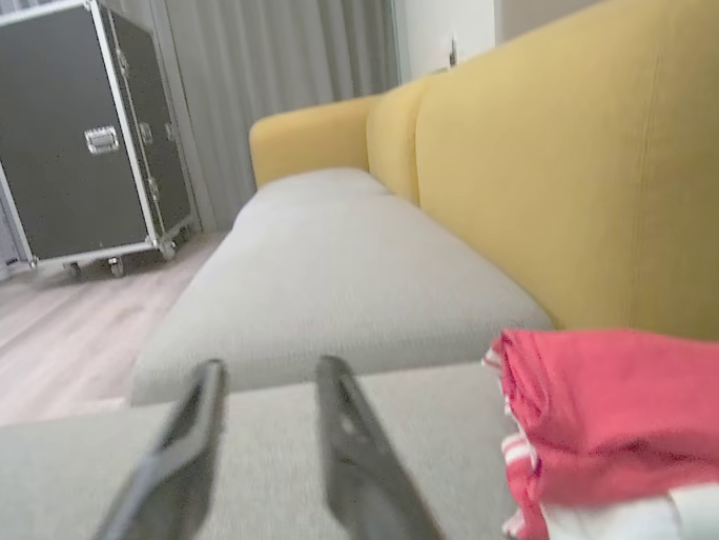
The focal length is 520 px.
Which one's further back, the spot at column 706, row 126 or the spot at column 478, row 313? Tell me briefly.

The spot at column 478, row 313, it's more distant.

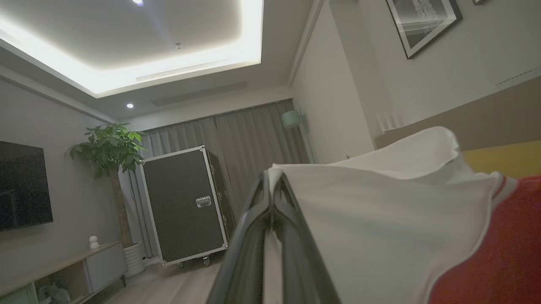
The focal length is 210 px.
Which one's further back, the spot at column 402, row 110 or the spot at column 143, row 118? Tell me briefly.

The spot at column 143, row 118, it's more distant.

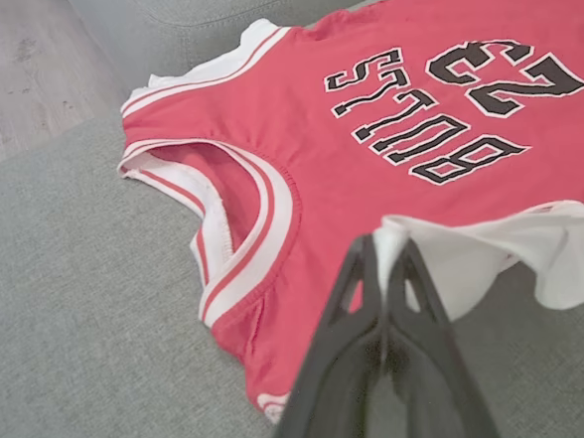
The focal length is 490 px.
Which one's further back, the spot at column 211, row 406 or the spot at column 74, row 45? Tell me briefly.

The spot at column 74, row 45, it's more distant.

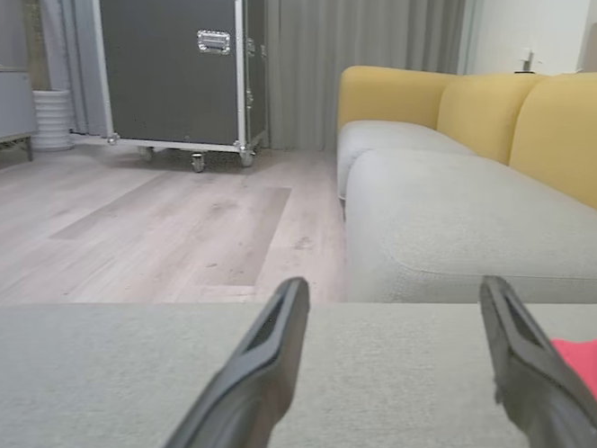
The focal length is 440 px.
Which one's further back, the spot at column 241, row 178 or the spot at column 313, row 82? Tell me briefly.

The spot at column 313, row 82, it's more distant.

